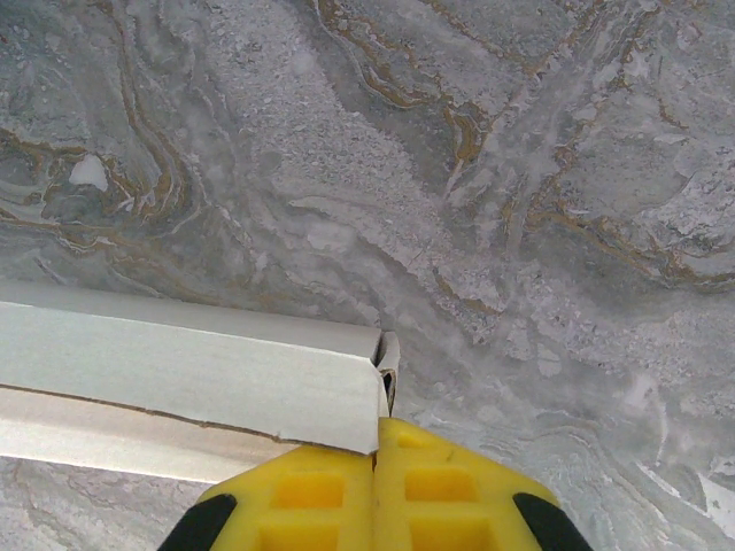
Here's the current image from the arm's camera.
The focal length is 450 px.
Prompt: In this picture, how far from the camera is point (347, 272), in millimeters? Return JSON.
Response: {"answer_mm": 227}

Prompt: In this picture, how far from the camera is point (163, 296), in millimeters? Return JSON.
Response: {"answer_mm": 232}

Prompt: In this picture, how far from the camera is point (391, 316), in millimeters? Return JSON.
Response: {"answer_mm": 225}

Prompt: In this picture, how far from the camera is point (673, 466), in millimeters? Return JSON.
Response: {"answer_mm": 215}

